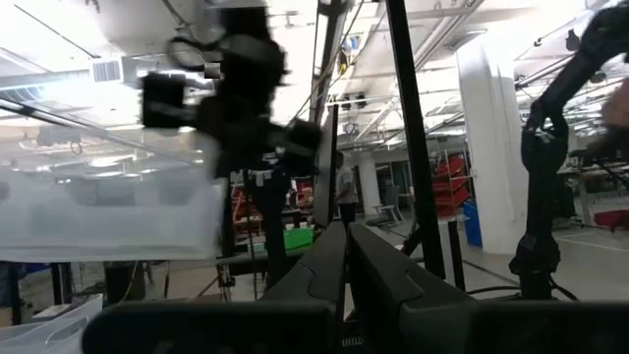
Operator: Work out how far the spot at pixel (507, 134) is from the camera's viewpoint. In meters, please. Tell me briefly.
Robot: Maybe 3.61 meters.
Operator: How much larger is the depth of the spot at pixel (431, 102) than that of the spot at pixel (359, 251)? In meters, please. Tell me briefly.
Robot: About 5.00 meters.
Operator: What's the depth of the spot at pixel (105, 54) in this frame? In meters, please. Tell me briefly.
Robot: 3.35 meters or so.
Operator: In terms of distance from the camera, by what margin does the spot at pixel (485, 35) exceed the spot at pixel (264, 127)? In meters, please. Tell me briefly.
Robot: Roughly 3.30 meters.
